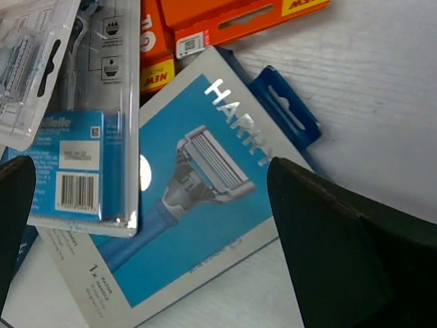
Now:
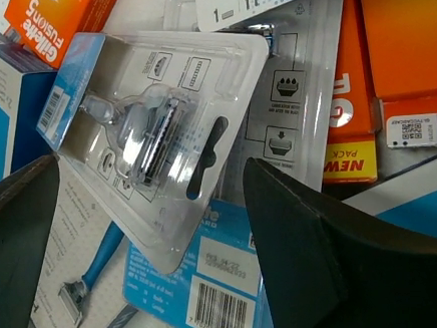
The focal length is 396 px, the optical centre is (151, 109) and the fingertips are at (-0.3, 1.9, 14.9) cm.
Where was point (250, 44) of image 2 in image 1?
out of view
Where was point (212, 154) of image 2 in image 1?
[51, 64]
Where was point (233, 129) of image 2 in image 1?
[63, 45]
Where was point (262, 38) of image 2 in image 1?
out of view
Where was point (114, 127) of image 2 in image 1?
out of view
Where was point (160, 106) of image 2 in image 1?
[18, 44]
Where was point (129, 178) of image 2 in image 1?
out of view
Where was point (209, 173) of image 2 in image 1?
[51, 77]
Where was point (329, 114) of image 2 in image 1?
[139, 42]
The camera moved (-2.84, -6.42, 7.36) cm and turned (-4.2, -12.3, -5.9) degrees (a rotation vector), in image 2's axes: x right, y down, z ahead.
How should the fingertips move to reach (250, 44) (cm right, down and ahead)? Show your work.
Match in image 1: out of view, so can't triangulate
Depth ≈ 16.1 cm
Right of the camera = (x − centre x) × depth / focal length = (250 − 151) × 16.1 / 396 = 4.0 cm
Down from the camera = (y − centre y) × depth / focal length = (44 − 109) × 16.1 / 396 = -2.6 cm
Offset = (right, down, depth) − fingertips = (4.0, -2.6, 16.1) − (-0.3, 1.9, 14.9) = (4.3, -4.5, 1.2) cm
Between the fingers? no
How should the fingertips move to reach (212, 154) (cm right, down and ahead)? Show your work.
Match in image 1: (51, 64)
Lens distortion: small
Corrected for the turn = (51, 64) rotated by (4.2, 12.3, 5.9) degrees = (144, 30)
Shift in y = 30 − 154 = -124 px
Pixels from centre = 30 − 109 = -79 px
Depth = (focal length × move down − pixels from centre × move ahead) / shift = (396 × (-6.42) − (-79) × 7.36) / (-124) = (-2542.32 − (-581.44)) / (-124) = -1960.88 / (-124) = 15.8 cm
Right of the camera = (x − centre x) × depth / focal length = (212 − 151) × 15.8 / 396 = 2.4 cm
Down from the camera = (y − centre y) × depth / focal length = (154 − 109) × 15.8 / 396 = 1.8 cm
Offset = (right, down, depth) − fingertips = (2.4, 1.8, 15.8) − (-0.3, 1.9, 14.9) = (2.7, -0.1, 0.9) cm
Between the fingers? maybe
